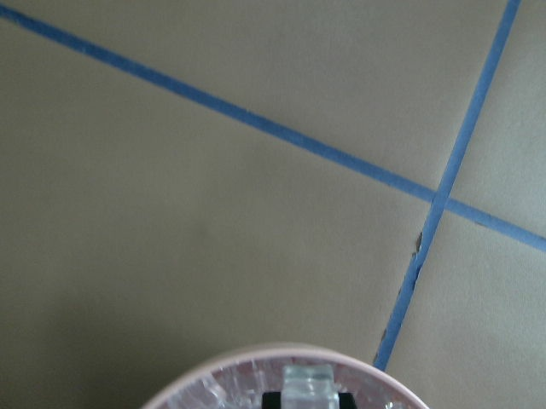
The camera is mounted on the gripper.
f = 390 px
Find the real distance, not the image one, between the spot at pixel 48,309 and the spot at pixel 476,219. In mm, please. 325 millimeters.
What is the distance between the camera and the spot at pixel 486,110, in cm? 31.2 centimeters.
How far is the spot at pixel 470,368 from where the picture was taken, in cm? 30.0 centimeters.
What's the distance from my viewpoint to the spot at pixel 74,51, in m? 0.290 meters.
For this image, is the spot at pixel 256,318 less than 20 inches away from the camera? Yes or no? Yes.
